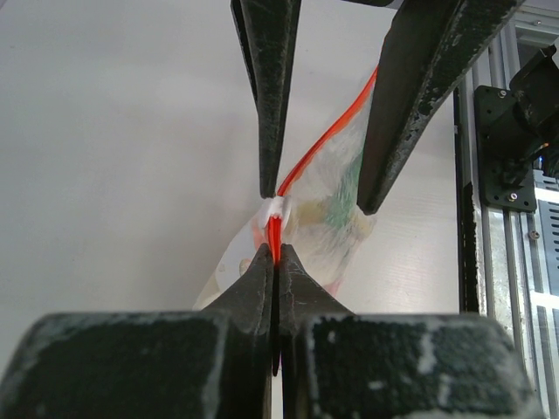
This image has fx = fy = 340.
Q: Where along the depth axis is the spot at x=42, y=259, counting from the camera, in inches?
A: 14.8 in, roughly.
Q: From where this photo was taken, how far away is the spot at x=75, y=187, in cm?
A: 41.1 cm from the camera.
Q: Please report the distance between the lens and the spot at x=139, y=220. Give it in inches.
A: 15.8 in or so.
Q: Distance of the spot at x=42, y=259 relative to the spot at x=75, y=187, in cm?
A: Around 9.2 cm.
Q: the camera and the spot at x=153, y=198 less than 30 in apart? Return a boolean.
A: true
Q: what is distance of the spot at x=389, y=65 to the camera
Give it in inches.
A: Around 4.5 in.
